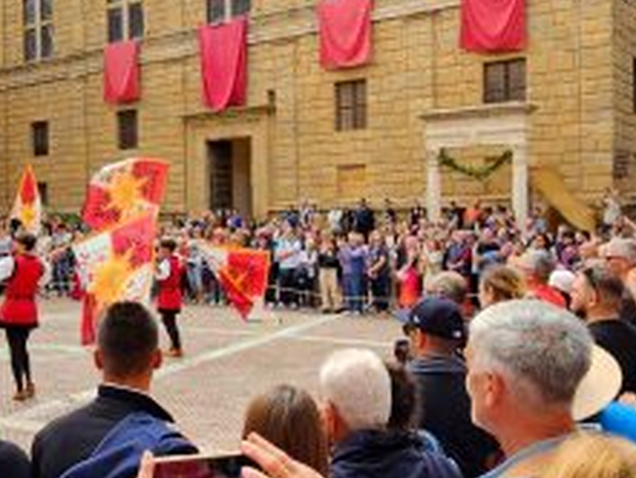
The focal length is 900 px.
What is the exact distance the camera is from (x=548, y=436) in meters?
2.94

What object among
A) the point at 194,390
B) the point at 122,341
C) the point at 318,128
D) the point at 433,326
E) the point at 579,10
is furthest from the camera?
the point at 318,128

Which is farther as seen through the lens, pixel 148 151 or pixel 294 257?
pixel 148 151

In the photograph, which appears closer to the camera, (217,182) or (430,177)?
(430,177)

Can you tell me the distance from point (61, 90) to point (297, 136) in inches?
439

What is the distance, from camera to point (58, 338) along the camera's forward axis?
14.9 meters

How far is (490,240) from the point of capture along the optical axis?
60.1 feet

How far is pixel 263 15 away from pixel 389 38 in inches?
179

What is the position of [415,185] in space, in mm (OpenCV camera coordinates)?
(2529, -1486, 25356)

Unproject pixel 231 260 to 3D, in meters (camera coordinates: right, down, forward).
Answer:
(-1.46, 0.34, 14.49)

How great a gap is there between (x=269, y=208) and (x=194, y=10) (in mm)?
7513

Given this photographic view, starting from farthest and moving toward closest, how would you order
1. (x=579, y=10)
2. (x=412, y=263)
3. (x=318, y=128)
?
(x=318, y=128) > (x=579, y=10) > (x=412, y=263)

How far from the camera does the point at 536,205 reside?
2368cm

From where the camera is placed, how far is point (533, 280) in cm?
811

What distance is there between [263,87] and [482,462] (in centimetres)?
2447

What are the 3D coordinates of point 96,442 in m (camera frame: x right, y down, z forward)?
(-0.87, 0.79, 3.42)

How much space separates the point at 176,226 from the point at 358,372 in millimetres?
25926

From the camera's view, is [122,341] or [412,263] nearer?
[122,341]

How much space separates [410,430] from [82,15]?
32.3 meters

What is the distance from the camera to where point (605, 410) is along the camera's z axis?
374cm

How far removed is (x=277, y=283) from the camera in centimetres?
2045

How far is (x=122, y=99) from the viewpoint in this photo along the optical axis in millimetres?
31104

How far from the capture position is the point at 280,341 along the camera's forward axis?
48.4ft
